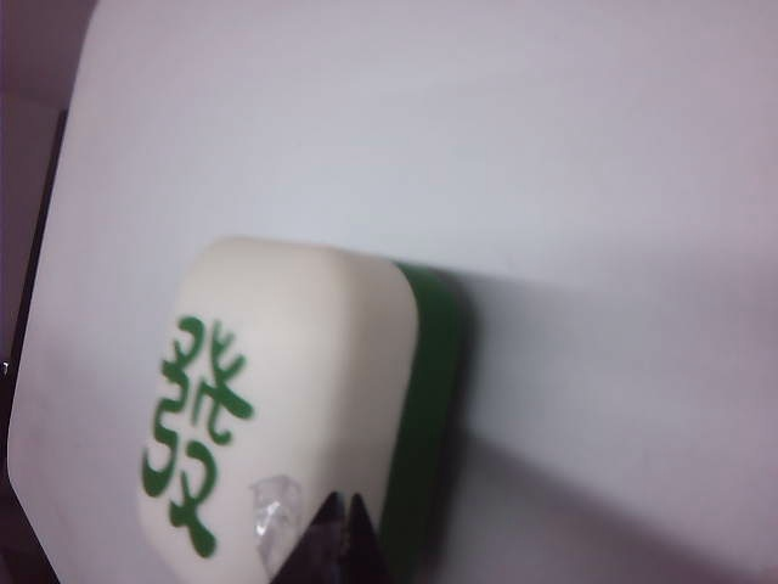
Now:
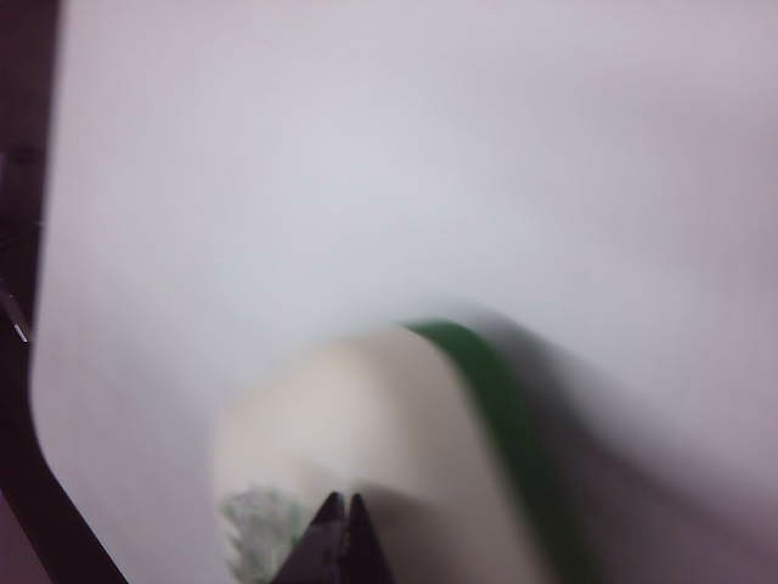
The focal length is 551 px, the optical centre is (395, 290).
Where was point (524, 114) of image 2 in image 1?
[178, 190]
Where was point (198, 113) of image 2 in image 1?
[91, 228]
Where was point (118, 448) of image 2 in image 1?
[37, 444]
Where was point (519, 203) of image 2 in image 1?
[176, 227]
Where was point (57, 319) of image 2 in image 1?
[23, 375]
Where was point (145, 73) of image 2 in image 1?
[76, 216]
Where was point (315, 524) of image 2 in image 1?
on the gripper
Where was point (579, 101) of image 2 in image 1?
[190, 180]
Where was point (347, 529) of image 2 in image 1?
on the gripper
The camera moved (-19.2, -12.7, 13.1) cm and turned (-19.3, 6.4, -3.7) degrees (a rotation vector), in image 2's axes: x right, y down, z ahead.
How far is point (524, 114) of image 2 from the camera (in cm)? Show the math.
Match in image 1: (178, 190)
Lens distortion: small
Corrected for the turn = (178, 190) rotated by (19.3, -6.4, 3.7) degrees = (81, -56)
Parallax in x = 81 - 524 = -443 px
Pixels from centre = 81 - 395 = -314 px
Depth = (focal length * move right - pixels from centre * move ahead) / parallax = (551 * (-19.2) - (-314) * 13.1) / (-443) = (-10579.2 - (-4113.4)) / (-443) = -6465.8 / (-443) = 14.6 cm
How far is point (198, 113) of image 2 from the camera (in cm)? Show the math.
Match in image 1: (91, 228)
Lens distortion: small
Corrected for the turn = (91, 228) rotated by (19.3, -6.4, 3.7) degrees = (-25, -16)
Parallax in x = -25 - 198 = -223 px
Pixels from centre = -25 - 395 = -420 px
Depth = (focal length * move right - pixels from centre * move ahead) / parallax = (551 * (-19.2) - (-420) * 13.1) / (-223) = (-10579.2 - (-5502)) / (-223) = -5077.2 / (-223) = 22.8 cm
